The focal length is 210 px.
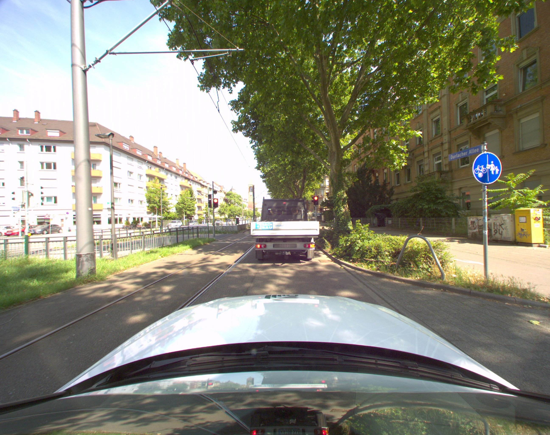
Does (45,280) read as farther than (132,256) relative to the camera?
No

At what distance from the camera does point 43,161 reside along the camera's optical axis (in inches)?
1360

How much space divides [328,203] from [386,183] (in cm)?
1302

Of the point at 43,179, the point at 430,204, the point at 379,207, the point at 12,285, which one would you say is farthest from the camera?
the point at 43,179

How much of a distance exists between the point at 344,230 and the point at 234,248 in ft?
17.3

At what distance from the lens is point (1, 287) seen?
14.9 feet

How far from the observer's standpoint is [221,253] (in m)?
8.87

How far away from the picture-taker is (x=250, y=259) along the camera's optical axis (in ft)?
24.8

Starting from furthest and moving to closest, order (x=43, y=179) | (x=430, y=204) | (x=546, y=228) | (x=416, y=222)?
(x=43, y=179) > (x=416, y=222) > (x=430, y=204) > (x=546, y=228)

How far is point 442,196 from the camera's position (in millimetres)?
12973

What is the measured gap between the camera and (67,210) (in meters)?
35.2

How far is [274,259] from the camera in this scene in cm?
693

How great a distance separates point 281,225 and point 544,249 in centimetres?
867

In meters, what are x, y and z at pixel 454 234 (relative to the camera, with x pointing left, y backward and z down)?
(-9.38, -10.97, 0.95)

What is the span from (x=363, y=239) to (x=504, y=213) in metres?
6.51

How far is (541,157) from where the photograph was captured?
12031mm

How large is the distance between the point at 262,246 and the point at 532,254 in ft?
27.3

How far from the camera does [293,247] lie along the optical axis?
6749 mm

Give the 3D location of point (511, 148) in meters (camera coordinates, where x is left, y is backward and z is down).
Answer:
(-15.36, -13.59, -4.44)

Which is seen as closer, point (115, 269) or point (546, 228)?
point (115, 269)

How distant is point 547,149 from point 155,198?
45.0 meters

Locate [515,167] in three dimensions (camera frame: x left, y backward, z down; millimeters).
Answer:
(-15250, -13288, -3129)
